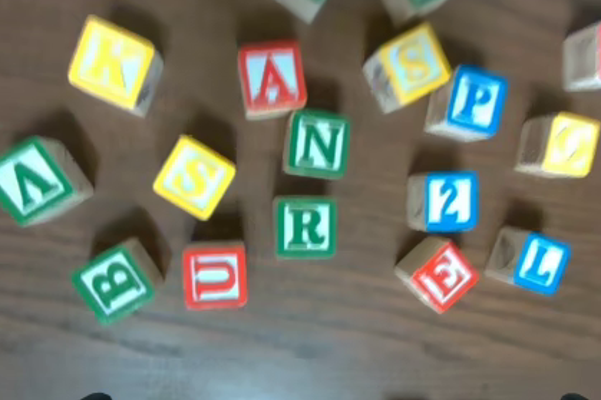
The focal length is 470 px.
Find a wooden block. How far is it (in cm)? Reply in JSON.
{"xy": [118, 280], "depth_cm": 22.4}
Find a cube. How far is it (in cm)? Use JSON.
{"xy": [194, 178], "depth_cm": 22.4}
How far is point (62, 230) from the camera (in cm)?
24.3
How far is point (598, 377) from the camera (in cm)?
32.4
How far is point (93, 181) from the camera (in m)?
0.243
